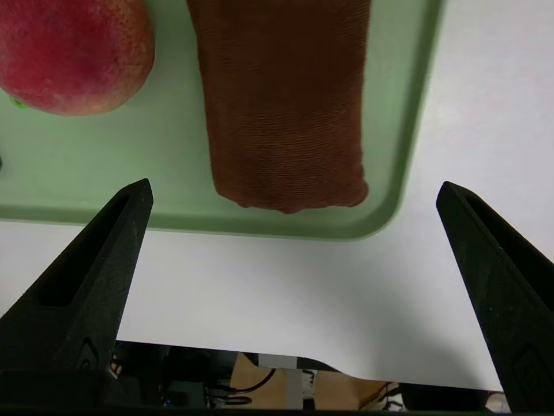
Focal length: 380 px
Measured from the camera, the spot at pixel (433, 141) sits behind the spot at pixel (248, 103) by 2.0 inches.
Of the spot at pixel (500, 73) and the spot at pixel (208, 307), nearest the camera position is the spot at pixel (500, 73).
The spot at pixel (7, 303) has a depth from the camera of 12.9 inches.
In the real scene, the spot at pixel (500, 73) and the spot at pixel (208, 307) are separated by 10.3 inches, point to point.
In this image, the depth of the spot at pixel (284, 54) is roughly 6.7 inches.
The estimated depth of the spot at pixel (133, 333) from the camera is 13.2 inches.
